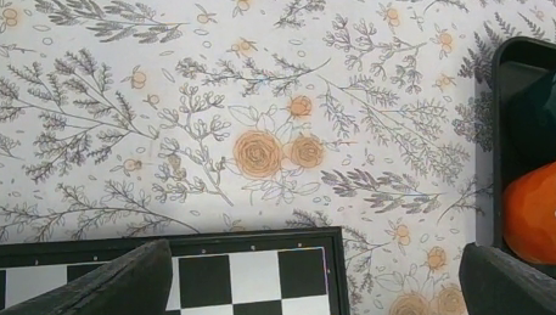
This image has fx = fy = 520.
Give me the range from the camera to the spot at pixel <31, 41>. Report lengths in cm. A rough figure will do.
41

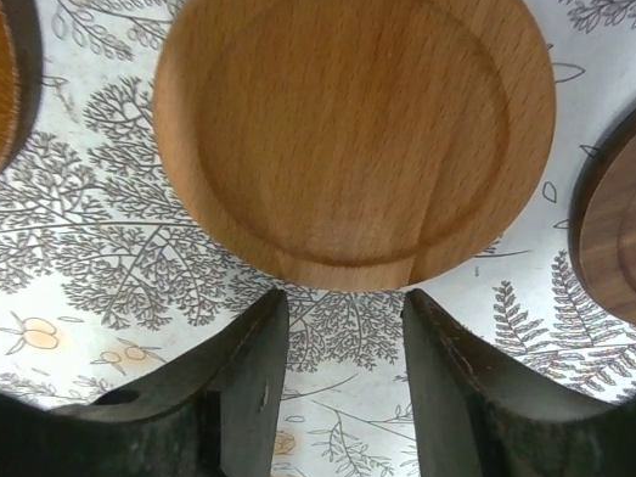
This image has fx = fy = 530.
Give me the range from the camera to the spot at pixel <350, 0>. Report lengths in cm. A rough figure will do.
10

